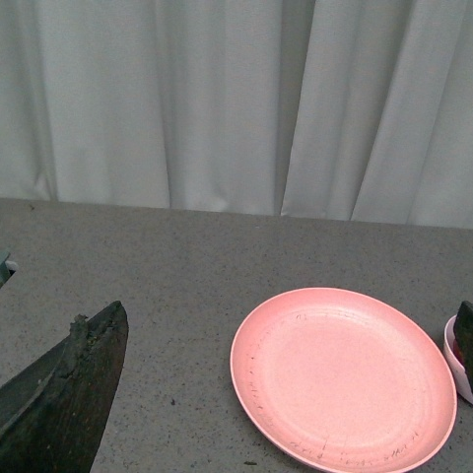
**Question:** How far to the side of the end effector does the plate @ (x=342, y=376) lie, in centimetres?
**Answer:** 9 right

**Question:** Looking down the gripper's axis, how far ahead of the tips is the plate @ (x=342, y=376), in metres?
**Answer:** 0.21

